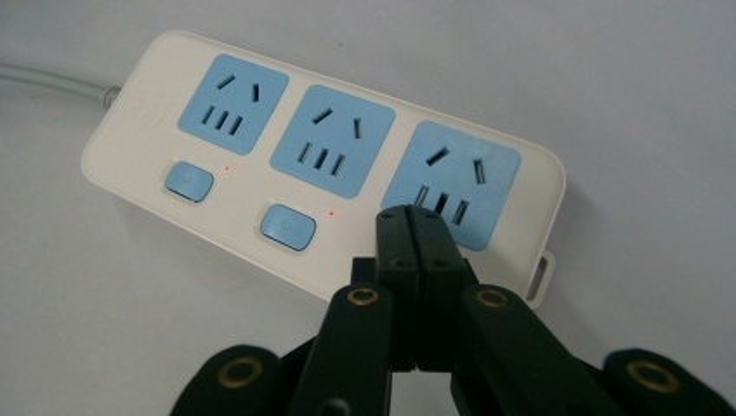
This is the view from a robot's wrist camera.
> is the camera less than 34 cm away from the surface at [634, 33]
Yes.
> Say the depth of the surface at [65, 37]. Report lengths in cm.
20.6
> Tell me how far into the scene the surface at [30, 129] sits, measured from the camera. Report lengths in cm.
19.2
